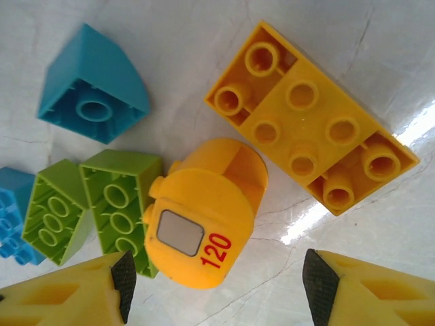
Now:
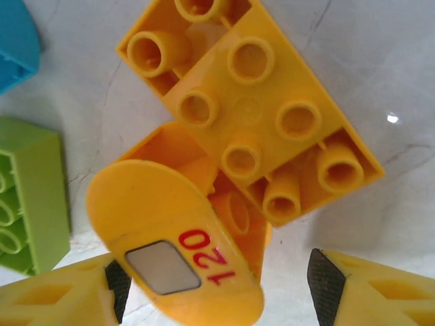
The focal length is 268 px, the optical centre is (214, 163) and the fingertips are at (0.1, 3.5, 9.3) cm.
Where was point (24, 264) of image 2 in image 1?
[141, 266]
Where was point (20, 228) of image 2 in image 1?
[137, 236]
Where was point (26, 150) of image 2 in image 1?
[144, 171]
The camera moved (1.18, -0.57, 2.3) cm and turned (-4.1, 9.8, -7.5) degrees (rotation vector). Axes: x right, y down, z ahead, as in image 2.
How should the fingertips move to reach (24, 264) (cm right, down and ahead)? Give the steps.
In image 1: (141, 266)
Lens distortion: small
Corrected for the turn = (141, 266) rotated by (4.1, -9.8, 7.5) degrees = (79, 237)
Shift in x = 79 - 24 = 55 px
Pixels from centre = 79 - 214 = -135 px
Depth = (focal length × move right - pixels from centre × move ahead) / shift = (268 × 1.18 - (-135) × 2.3) / 55 = (316.24 - (-310.5)) / 55 = 626.74 / 55 = 11.4 cm
Right of the camera = (x - centre x) × depth / focal length = (24 - 214) × 11.4 / 268 = -8.1 cm
Down from the camera = (y - centre y) × depth / focal length = (264 - 163) × 11.4 / 268 = 4.3 cm
From the fingertips = (right, down, depth) - fingertips = (-8.1, 4.3, 11.4) - (0.1, 3.5, 9.3) = (-8.2, 0.8, 2.1) cm
Is that point where the fingertips would close? no
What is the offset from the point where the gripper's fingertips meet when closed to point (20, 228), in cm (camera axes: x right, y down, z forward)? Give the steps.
In image 1: (137, 236)
Lens distortion: small
Corrected for the turn = (137, 236) rotated by (4.1, -9.8, 7.5) degrees = (78, 206)
Shift in x = 78 - 20 = 58 px
Pixels from centre = 78 - 214 = -136 px
Depth = (focal length × move right - pixels from centre × move ahead) / shift = (268 × 1.18 - (-136) × 2.3) / 58 = (316.24 - (-312.8)) / 58 = 629.04 / 58 = 10.8 cm
Right of the camera = (x - centre x) × depth / focal length = (20 - 214) × 10.8 / 268 = -7.8 cm
Down from the camera = (y - centre y) × depth / focal length = (228 - 163) × 10.8 / 268 = 2.6 cm
From the fingertips = (right, down, depth) - fingertips = (-7.8, 2.6, 10.8) - (0.1, 3.5, 9.3) = (-7.9, -0.9, 1.5) cm
Is that point where the fingertips would close? no
